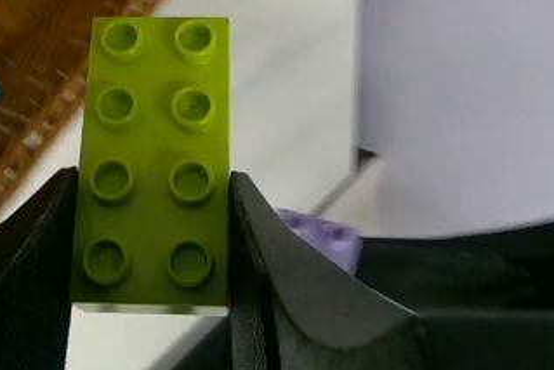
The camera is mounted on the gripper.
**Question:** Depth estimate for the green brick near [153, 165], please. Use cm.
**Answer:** 14.1 cm

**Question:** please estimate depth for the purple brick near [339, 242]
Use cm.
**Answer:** 25.9 cm

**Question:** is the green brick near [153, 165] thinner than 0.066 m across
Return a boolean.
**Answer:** true

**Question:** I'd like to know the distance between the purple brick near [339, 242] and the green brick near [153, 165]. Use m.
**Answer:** 0.142 m

